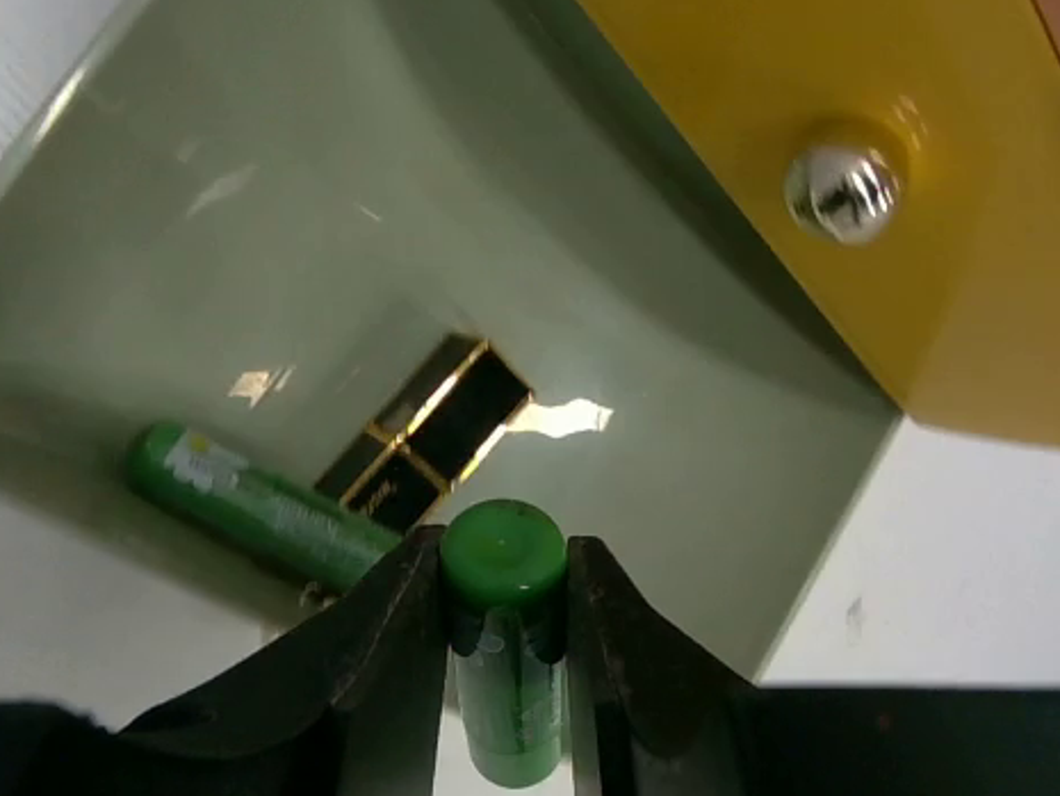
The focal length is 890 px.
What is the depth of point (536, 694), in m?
0.143
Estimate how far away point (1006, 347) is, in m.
0.201
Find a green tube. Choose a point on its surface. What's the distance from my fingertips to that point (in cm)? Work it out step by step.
Where the fingertips would meet: pixel (509, 549), depth: about 14.9 cm
Green tube: pixel (502, 553), depth: about 12.6 cm
Ahead = object depth - fingertip depth = 12.6 - 14.9 = -2.3 cm
Right of the fingertips: about 0.0 cm
Down from the fingertips: about -0.2 cm
Distance = sqrt(ahead^2 + right^2 + down^2) = sqrt((-2.3)^2 + 0.0^2 + (-0.2)^2) = 2.3 cm
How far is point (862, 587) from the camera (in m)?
0.408
